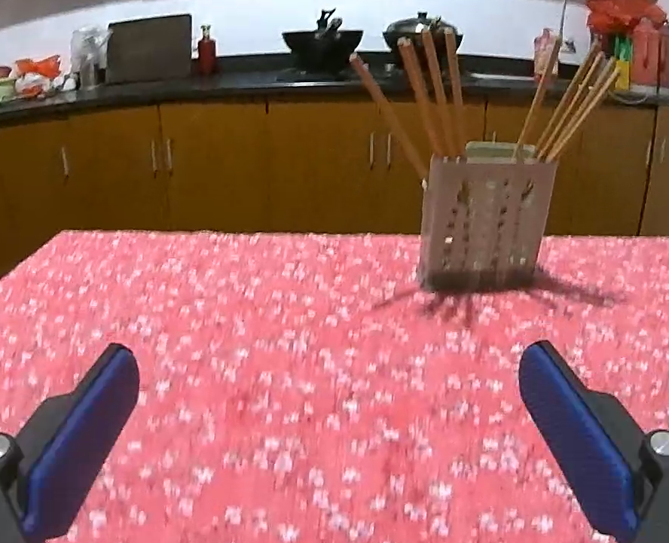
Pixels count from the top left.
Operator: Let me know the depth of the spot at pixel (38, 280). No need to be exact.
Robot: 19 inches
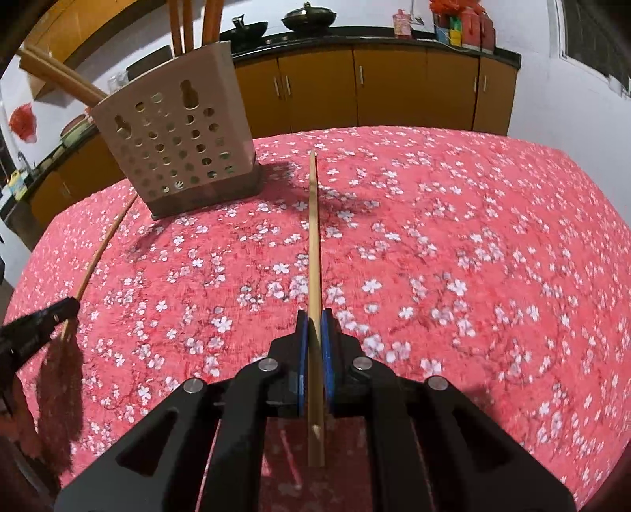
Operator: Let me know the depth of the spot at pixel (397, 95). No need to be exact.
Robot: 42 inches
